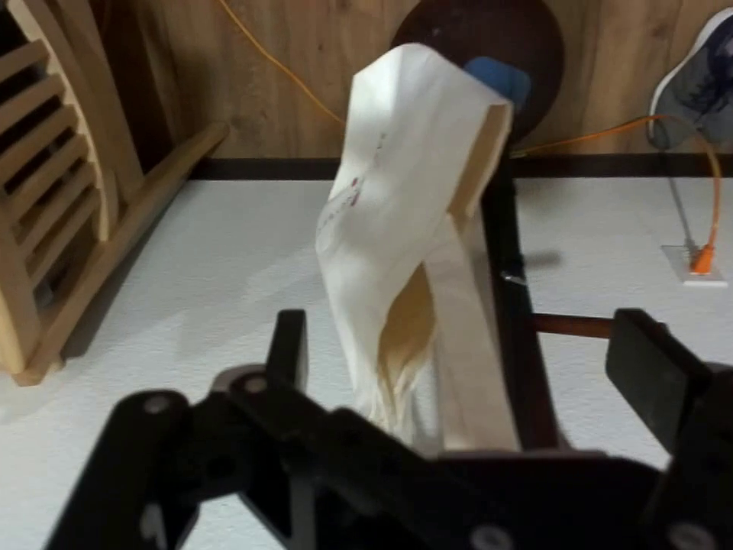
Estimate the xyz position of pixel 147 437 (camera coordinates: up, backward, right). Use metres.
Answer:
(-0.028, -0.097, -0.038)

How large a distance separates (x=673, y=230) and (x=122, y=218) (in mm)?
1056

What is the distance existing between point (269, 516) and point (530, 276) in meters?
0.957

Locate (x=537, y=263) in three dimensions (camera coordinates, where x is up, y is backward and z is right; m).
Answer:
(0.020, -1.043, 0.317)

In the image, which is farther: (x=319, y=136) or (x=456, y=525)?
(x=319, y=136)

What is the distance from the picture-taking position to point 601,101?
51.71 inches

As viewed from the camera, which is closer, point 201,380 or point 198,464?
point 198,464

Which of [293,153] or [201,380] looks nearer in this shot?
[201,380]

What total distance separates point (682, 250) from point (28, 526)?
1.119 metres

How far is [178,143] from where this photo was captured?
145.3 centimetres

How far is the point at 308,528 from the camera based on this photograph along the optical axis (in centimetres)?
10.0

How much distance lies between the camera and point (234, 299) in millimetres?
985

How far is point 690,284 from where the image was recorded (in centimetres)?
97.4

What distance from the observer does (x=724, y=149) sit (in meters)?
1.325

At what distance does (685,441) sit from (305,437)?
6.2 centimetres

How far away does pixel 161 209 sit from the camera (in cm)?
122.1

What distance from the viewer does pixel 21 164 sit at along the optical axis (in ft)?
2.242

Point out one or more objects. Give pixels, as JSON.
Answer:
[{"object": "bag", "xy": [399, 153]}]
